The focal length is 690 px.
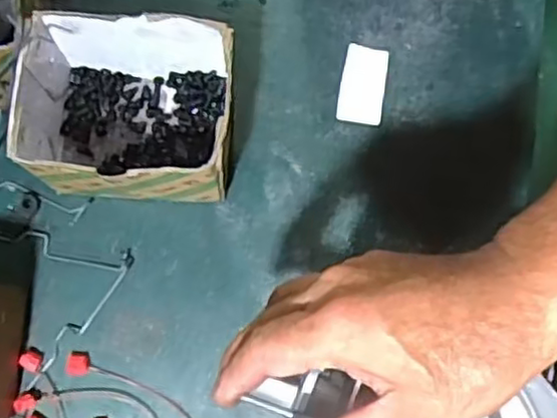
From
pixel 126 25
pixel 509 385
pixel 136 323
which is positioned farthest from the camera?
pixel 136 323

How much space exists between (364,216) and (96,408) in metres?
0.250

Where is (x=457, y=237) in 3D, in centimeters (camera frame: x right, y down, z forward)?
(13.9, 2.2, 54.4)

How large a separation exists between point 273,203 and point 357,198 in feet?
0.216

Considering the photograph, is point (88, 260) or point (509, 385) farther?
point (88, 260)

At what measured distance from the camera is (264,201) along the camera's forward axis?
545mm

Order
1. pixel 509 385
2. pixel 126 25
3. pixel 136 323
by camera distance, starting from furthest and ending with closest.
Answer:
pixel 136 323 > pixel 126 25 > pixel 509 385

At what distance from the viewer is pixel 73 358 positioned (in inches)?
20.31

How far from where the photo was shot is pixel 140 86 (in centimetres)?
55.5

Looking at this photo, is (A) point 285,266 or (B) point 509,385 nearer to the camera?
(B) point 509,385

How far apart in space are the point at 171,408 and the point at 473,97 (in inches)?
13.37

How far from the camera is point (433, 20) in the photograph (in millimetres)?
578

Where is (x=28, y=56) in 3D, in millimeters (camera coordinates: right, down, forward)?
(-167, -102, 459)

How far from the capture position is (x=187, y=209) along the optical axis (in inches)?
21.21

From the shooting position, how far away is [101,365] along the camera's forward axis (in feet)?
1.700

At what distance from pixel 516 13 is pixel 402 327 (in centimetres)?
38.9

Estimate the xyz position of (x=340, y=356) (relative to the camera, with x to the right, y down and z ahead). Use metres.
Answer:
(0.026, 0.062, 0.292)

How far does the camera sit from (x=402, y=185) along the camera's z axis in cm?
54.8

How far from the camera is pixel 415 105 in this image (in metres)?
0.563

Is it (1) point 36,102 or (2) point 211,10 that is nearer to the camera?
(1) point 36,102

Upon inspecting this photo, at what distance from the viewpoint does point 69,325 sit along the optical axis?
522 mm

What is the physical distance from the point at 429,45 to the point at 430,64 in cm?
1.6

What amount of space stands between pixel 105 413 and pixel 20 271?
12.7 centimetres
